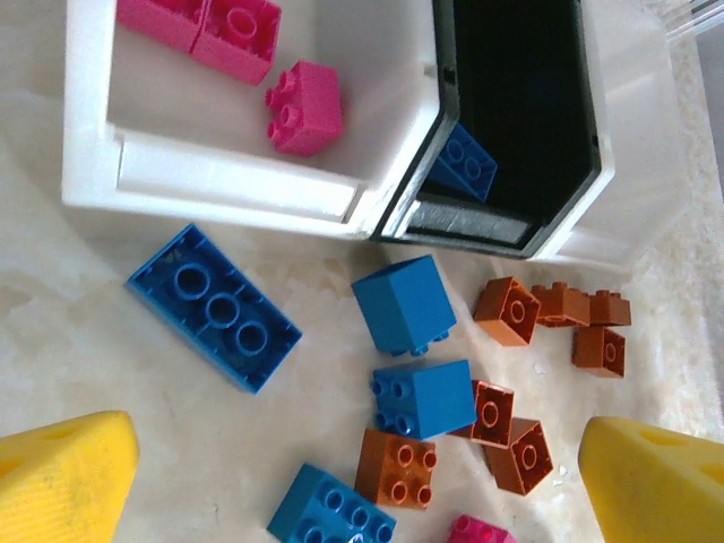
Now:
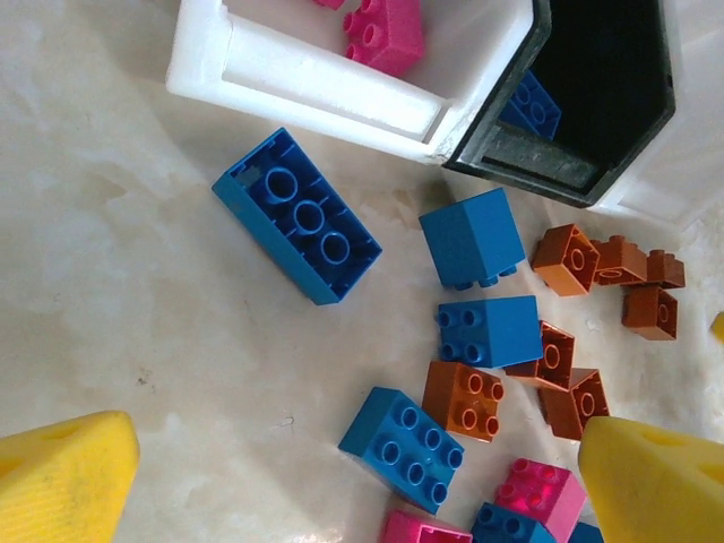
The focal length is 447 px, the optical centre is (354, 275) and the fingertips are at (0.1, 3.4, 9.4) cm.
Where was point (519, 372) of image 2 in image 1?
[457, 433]
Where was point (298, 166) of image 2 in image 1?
[210, 260]
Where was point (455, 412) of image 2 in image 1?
[385, 485]
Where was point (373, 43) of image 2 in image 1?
[289, 124]
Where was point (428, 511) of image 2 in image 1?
out of view
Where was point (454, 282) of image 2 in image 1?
[388, 348]
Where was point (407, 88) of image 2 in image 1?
[320, 175]
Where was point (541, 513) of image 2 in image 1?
out of view
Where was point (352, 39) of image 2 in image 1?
[273, 114]
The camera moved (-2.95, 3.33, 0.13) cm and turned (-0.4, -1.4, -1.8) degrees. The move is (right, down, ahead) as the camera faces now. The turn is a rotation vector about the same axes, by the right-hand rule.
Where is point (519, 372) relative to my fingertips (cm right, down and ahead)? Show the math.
Same point in image 1: (457, 433)
Lens distortion: small
With the camera's turn undone = (457, 433) rotated by (0.4, 1.4, 1.8) degrees = (463, 434)
Shift in y = 434 − 372 = 62 px
Pixels from centre = 434 − 275 = 159 px
Depth = (focal length × move down − pixels from centre × move ahead) ÷ shift = (447 × 3.33 − 159 × 0.13) ÷ 62 = (1488.51 − 20.67) ÷ 62 = 1467.84 ÷ 62 = 23.7 cm
Right of the camera = (x − centre x) × depth ÷ focal length = (519 − 354) × 23.7 ÷ 447 = 8.7 cm
Down from the camera = (y − centre y) × depth ÷ focal length = (372 − 275) × 23.7 ÷ 447 = 5.1 cm
From the fingertips = (right, down, depth) − fingertips = (8.7, 5.1, 23.7) − (0.1, 3.4, 9.4) = (8.6, 1.7, 14.3) cm
Would closing now pinch that exact spot? no
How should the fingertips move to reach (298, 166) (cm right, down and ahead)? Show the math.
Same point in image 1: (210, 260)
Lens distortion: small
With the camera's turn undone = (210, 260) rotated by (0.4, 1.4, 1.8) degrees = (223, 253)
Shift in y = 253 − 166 = 87 px
Pixels from centre = 253 − 275 = -22 px
Depth = (focal length × move down − pixels from centre × move ahead) ÷ shift = (447 × 3.33 − (-22) × 0.13) ÷ 87 = (1488.51 − (-2.86)) ÷ 87 = 1491.37 ÷ 87 = 17.1 cm
Right of the camera = (x − centre x) × depth ÷ focal length = (298 − 354) × 17.1 ÷ 447 = -2.1 cm
Down from the camera = (y − centre y) × depth ÷ focal length = (166 − 275) × 17.1 ÷ 447 = -4.2 cm
From the fingertips = (right, down, depth) − fingertips = (-2.1, -4.2, 17.1) − (0.1, 3.4, 9.4) = (-2.2, -7.6, 7.7) cm
Would closing now pinch that exact spot? no
